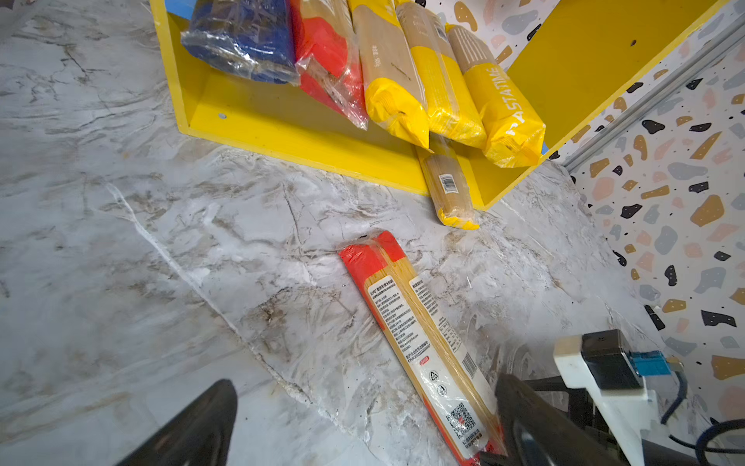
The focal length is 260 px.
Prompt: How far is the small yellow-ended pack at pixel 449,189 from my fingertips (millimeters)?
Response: 378 millimeters

